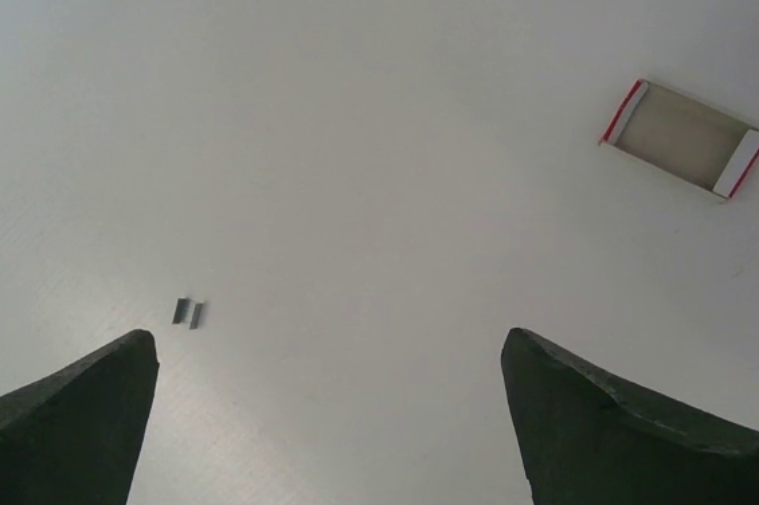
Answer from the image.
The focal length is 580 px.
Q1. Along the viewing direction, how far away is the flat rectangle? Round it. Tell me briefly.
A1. Roughly 12 in from the viewpoint.

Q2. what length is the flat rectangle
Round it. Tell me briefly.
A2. Best guess, 3 in.

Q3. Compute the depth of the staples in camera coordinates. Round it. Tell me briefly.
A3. Maybe 14 in.

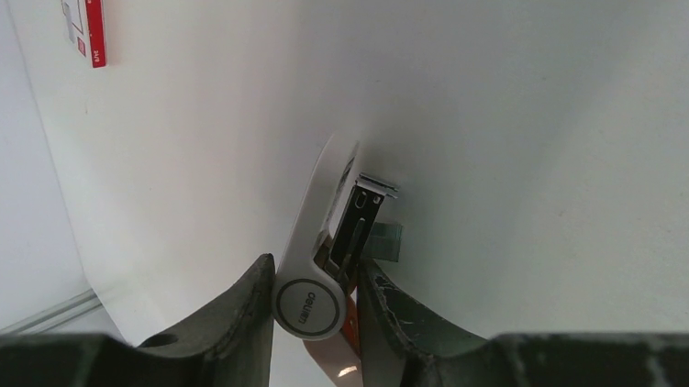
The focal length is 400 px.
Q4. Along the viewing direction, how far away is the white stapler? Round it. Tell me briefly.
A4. Roughly 5 in from the viewpoint.

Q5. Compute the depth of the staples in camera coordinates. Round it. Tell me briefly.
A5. Maybe 5 in.

